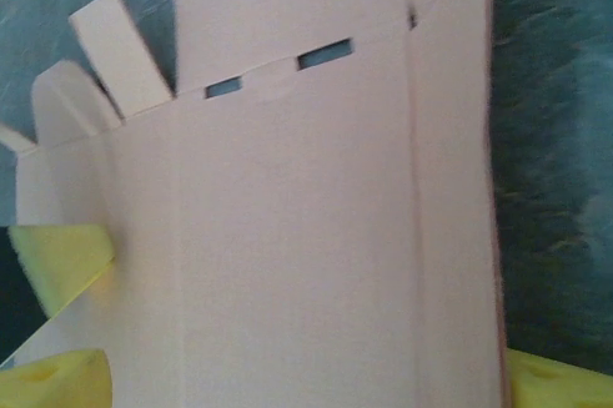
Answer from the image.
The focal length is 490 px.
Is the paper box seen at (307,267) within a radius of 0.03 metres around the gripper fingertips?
No.
